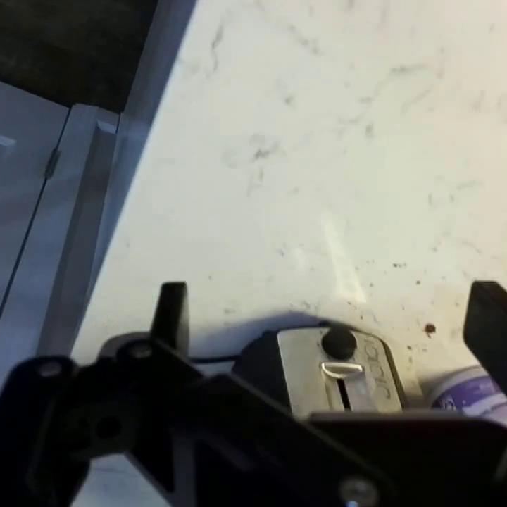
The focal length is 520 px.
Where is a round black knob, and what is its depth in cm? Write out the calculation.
Location: (339, 340)
Opposite edges: (322, 338), (355, 349)
Size in pixels = √((355 - 322)² + (349 - 338)²) = 35 px
Real size ≈ 2.9 cm
Distance = focal length · real size / size in pixels = 520 · 2.9 / 35 = 43.1 cm
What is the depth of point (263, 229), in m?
0.401
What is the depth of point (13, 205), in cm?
94.2
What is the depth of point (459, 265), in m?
0.445
